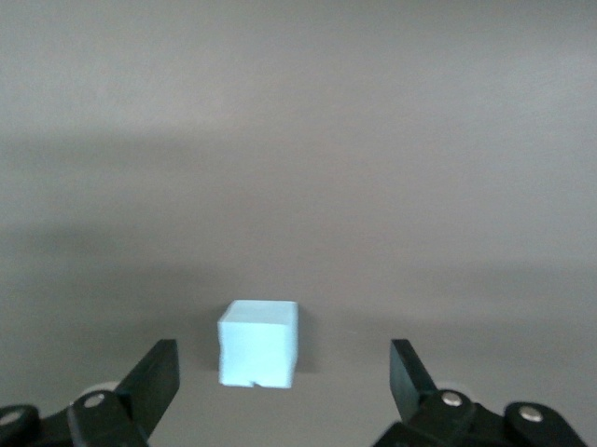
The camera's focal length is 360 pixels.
**Question:** What's the 3D distance the point at [369, 263] to the point at [9, 304]? A rough figure will do.
**Answer:** 374 mm

**Question:** the depth at the point at [470, 193]? A rough figure will do.
**Answer:** 342 mm

**Question:** Quick one: depth of the point at [9, 304]? A rough figure will do.
**Answer:** 372 mm

**Question:** Depth of the point at [138, 155] from the viewer? A rough figure will do.
**Answer:** 349 mm

**Question:** the camera and the point at [104, 100] more than 200 mm apart? Reply YES or NO.
**Answer:** YES

**Question:** Say the depth of the point at [101, 250]. A rough figure will do.
**Answer:** 362 mm

**Question:** How far is the point at [559, 120] from where the picture was taken? A rough figure will do.
**Answer:** 331 mm

